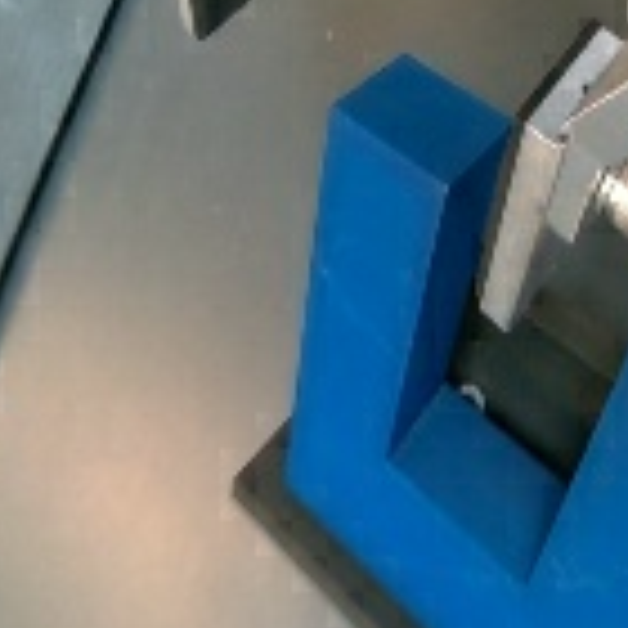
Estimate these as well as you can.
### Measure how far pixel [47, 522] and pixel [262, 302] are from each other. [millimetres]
118 millimetres.

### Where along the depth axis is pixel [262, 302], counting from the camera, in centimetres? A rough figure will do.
26 centimetres.

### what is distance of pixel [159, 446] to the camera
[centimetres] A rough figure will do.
27 centimetres.

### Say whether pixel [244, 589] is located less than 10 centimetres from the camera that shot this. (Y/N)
N.

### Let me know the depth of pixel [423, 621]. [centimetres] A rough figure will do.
20 centimetres.

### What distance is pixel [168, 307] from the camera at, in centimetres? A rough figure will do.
28 centimetres.

